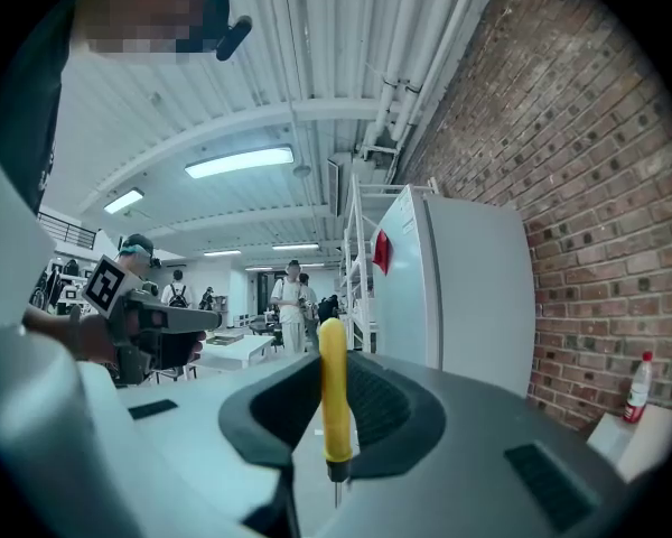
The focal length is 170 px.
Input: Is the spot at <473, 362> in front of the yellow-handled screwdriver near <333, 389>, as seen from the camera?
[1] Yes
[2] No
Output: [2]
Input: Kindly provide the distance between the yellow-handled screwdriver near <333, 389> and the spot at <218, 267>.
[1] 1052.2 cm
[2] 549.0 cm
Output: [2]
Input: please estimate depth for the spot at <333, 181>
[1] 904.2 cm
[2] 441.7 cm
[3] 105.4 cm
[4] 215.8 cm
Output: [4]
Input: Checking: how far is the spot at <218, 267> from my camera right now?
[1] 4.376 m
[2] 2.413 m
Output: [1]
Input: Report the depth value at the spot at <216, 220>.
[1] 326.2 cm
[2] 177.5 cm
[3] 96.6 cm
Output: [1]
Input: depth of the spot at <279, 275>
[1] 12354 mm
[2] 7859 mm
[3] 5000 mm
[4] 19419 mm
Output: [3]
